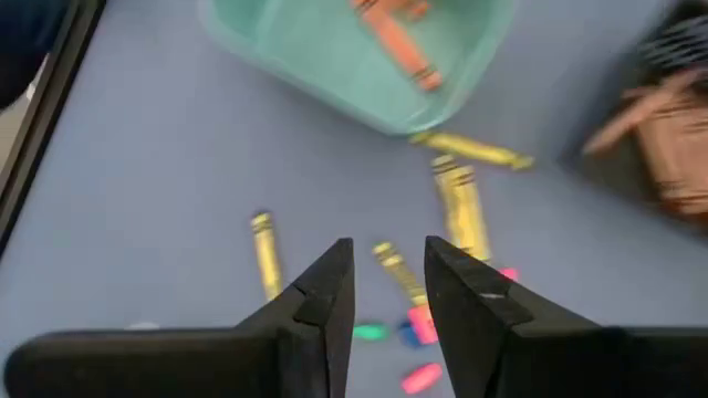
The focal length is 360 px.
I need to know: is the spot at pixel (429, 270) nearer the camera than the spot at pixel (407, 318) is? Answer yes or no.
Yes

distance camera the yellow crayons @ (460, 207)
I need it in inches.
9.8 inches, roughly.

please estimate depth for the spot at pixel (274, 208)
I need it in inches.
10.4 inches.

